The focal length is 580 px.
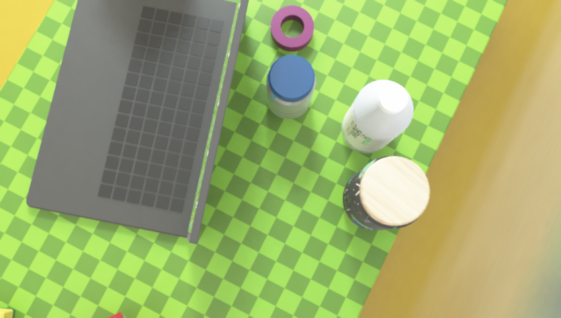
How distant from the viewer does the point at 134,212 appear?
0.747 m

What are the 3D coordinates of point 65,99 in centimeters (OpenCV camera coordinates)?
(-28.5, -7.9, 76.6)

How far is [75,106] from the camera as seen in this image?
0.765 meters

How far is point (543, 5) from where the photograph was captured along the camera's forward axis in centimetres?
104.7

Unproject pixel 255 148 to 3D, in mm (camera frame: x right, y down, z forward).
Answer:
(-34, -14, 774)

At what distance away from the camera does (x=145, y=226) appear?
2.443 feet

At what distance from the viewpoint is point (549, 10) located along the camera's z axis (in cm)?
99.2

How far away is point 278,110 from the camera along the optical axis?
0.741m

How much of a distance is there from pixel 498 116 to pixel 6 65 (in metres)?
1.345

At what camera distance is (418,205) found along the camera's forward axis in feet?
2.064

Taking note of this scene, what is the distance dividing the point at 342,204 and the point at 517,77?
1.417ft

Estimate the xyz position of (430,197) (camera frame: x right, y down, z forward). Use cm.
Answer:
(30.2, 7.7, 116.8)

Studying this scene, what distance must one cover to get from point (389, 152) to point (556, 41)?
0.333m

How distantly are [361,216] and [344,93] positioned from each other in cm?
19.7

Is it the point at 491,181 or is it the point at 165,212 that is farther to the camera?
the point at 491,181

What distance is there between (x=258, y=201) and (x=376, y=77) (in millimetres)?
234

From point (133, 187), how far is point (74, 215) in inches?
3.27

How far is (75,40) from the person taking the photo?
0.777 metres

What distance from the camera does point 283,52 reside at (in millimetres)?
794
